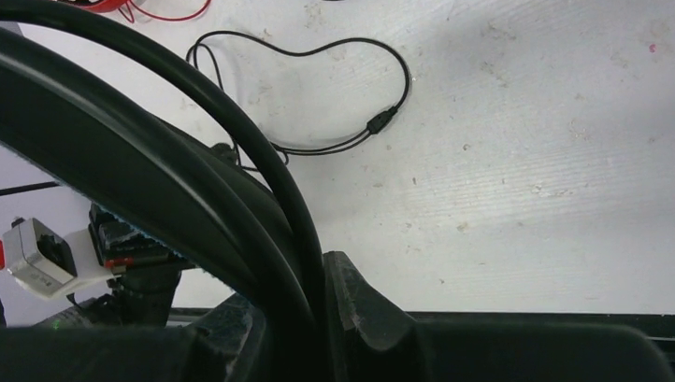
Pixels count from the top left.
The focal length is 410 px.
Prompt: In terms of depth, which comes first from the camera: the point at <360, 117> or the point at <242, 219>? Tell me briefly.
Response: The point at <242, 219>.

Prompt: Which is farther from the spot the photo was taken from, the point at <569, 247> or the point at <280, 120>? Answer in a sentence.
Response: The farther one is the point at <280, 120>.

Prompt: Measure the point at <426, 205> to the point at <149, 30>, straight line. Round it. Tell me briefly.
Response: Looks like 44 cm.

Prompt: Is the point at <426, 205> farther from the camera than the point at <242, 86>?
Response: No.

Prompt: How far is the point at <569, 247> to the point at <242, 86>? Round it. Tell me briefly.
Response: Roughly 39 cm in a straight line.

